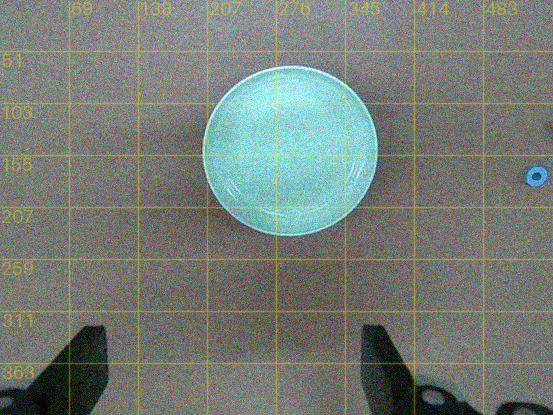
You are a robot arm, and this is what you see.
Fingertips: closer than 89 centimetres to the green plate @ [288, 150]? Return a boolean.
true
